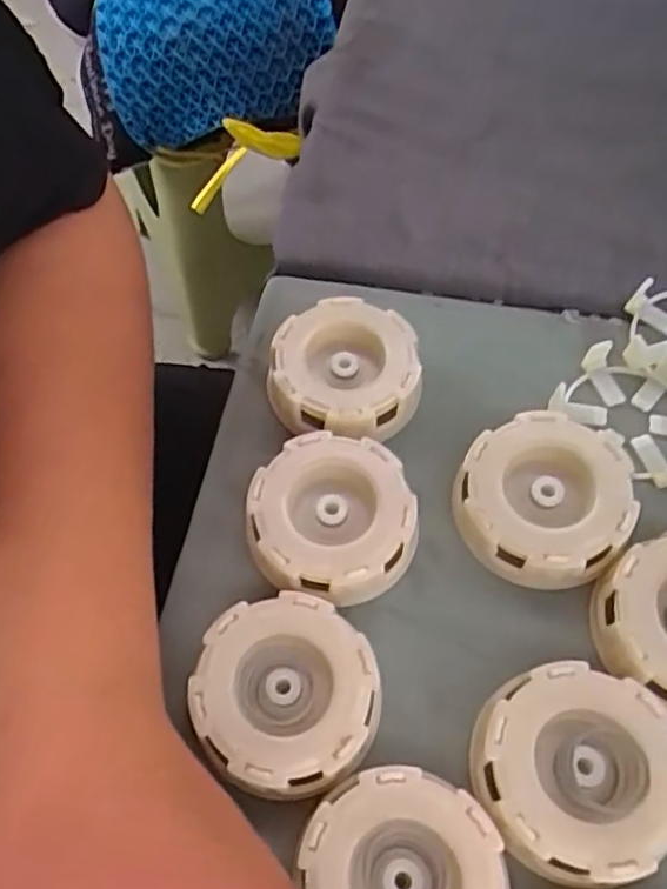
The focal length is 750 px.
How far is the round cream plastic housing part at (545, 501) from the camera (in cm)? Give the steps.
Edge pixels: (451, 505), (640, 506)
Actual span ≈ 6.8 cm
Span in the image = √((640 - 451)² + (506 - 505)²) = 189 px
Distance from the camera = focal length × actual span / span in the image = 750 × 6.8 / 189 = 27.0 cm
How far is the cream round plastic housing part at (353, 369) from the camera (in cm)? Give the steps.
Edge pixels: (267, 371), (422, 371)
Actual span ≈ 6.3 cm
Span in the image = 422 - 267 = 155 px
Distance from the camera = focal length × actual span / span in the image = 750 × 6.3 / 155 = 30.5 cm
